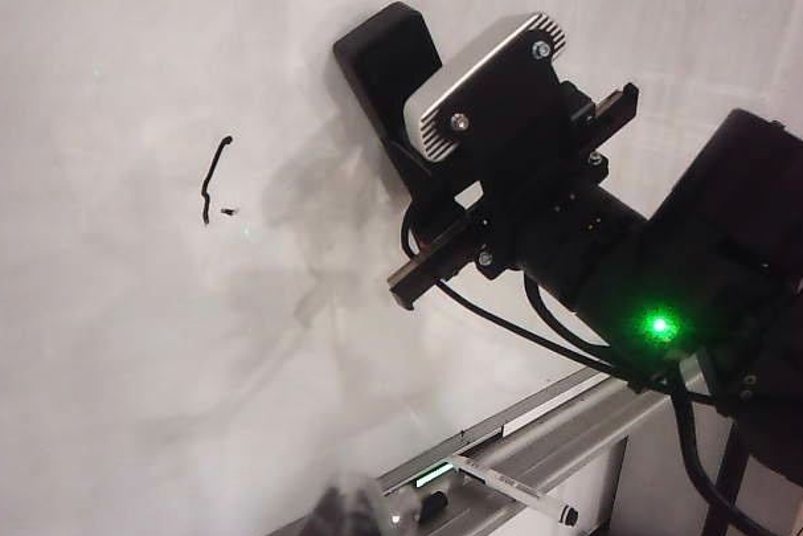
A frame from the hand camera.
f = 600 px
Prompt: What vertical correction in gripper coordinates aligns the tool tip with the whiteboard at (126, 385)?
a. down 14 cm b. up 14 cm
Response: a

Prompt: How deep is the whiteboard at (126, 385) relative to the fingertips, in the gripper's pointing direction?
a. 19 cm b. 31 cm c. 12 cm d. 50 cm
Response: a

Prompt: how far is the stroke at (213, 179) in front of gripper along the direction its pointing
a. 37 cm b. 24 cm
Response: b

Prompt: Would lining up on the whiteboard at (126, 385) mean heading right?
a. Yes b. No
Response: b

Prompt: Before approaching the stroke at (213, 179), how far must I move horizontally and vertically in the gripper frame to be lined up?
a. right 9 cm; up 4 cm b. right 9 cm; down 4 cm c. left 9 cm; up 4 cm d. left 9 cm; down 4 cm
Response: d

